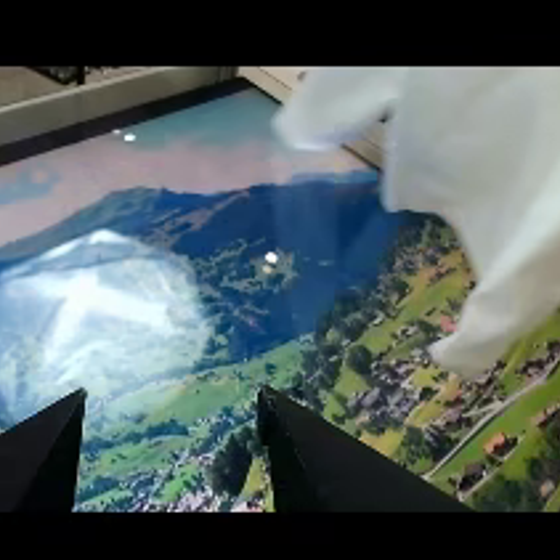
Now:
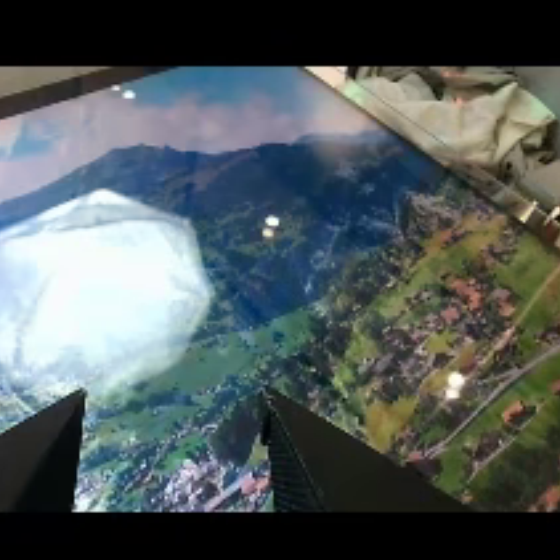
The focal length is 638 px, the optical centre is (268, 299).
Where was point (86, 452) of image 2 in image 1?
[86, 482]
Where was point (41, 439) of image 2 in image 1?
on the gripper
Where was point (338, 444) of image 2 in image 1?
on the gripper
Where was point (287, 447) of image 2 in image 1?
on the gripper
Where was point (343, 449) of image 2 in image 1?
on the gripper
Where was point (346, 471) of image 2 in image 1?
on the gripper
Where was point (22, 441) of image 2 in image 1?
on the gripper
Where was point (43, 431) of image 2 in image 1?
on the gripper
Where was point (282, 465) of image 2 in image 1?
on the gripper
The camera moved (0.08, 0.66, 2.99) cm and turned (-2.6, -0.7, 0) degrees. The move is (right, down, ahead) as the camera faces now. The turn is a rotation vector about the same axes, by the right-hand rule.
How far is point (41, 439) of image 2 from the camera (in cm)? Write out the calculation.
In image 1: it moves with the camera, so can't triangulate
Estimated depth ≈ 12.4 cm
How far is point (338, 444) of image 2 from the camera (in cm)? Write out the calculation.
In image 1: it moves with the camera, so can't triangulate
Estimated depth ≈ 12.6 cm
